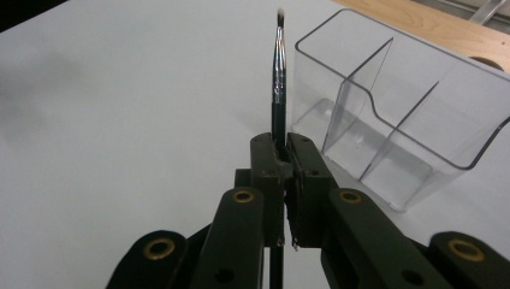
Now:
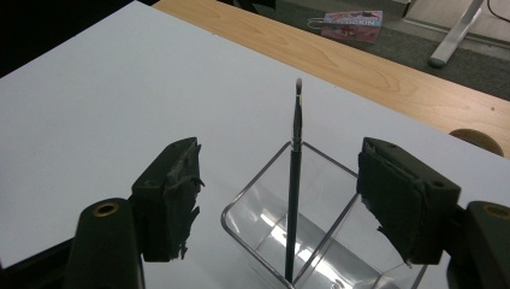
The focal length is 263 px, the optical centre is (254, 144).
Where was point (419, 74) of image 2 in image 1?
[441, 14]
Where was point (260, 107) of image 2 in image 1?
[302, 29]
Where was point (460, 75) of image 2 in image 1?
hidden
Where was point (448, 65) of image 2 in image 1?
hidden
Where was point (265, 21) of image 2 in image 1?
out of view
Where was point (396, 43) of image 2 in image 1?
hidden
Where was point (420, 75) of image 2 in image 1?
[442, 15]
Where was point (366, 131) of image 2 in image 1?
hidden
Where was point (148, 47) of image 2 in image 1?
out of view
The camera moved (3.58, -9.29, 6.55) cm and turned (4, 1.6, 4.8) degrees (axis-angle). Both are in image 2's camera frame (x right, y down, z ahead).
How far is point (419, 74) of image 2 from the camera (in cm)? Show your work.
Same point in image 1: (441, 14)
Lens distortion: small
Without the rotation = (441, 14) rotated by (-4, -1.6, -4.8) degrees = (414, 24)
Parallax in y = 24 − 74 = -50 px
Pixels from centre = 24 − 144 = -120 px
Depth = (focal length × move down − pixels from centre × move ahead) / parallax = (263 × (-9.29) − (-120) × 6.55) / (-50) = (-2443.27 − (-786)) / (-50) = -1657.27 / (-50) = 33.1 cm
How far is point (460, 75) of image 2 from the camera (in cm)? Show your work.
Same point in image 1: hidden, so can't triangulate
Depth ≈ 114.6 cm
